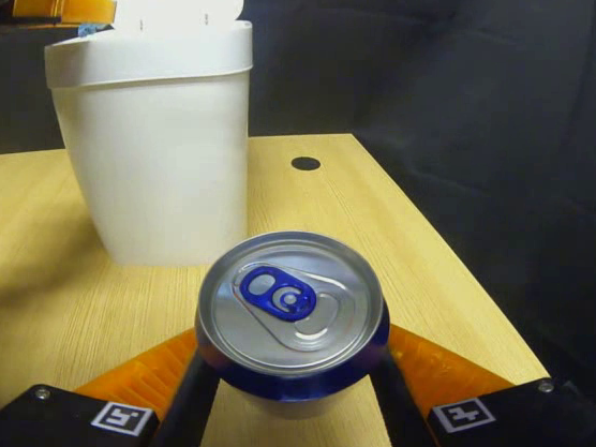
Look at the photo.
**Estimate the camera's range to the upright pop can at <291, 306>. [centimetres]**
9.5 centimetres

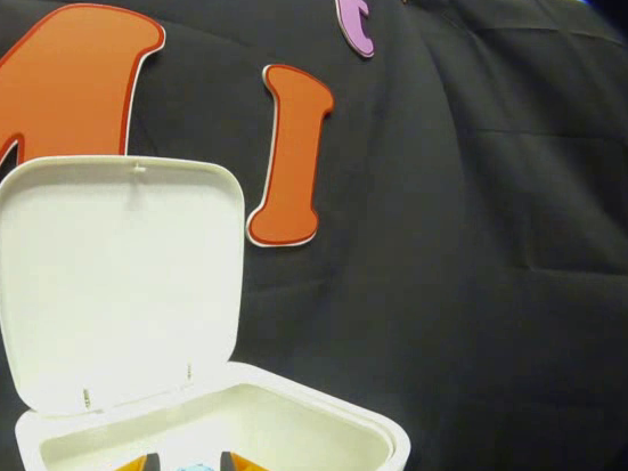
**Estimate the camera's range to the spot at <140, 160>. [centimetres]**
24.7 centimetres

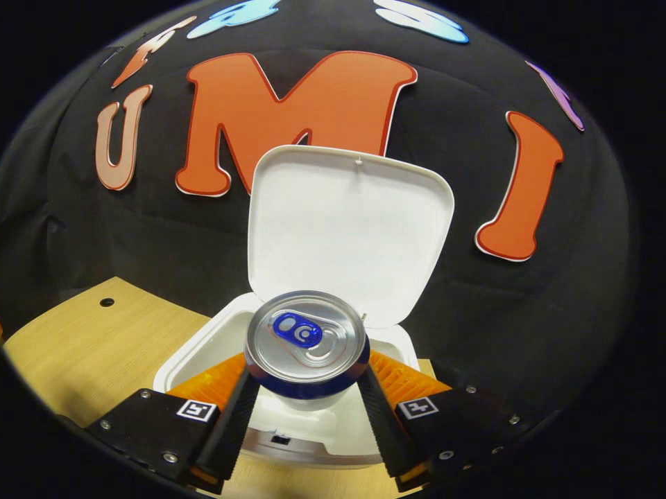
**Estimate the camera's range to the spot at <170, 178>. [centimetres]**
29.1 centimetres

